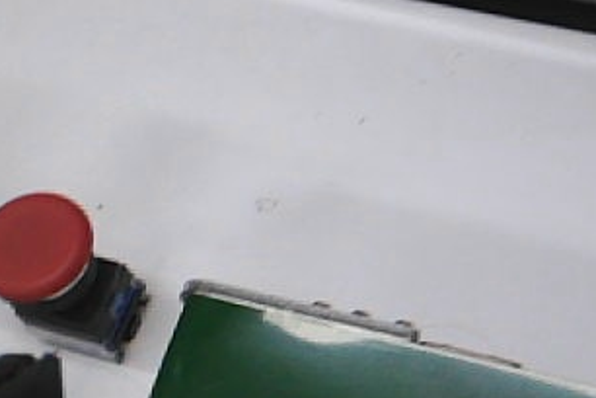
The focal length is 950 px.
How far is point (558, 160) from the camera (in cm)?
40.5
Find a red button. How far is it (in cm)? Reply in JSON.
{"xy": [34, 244], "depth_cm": 31.0}
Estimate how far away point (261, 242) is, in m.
0.390
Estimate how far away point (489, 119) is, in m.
0.415
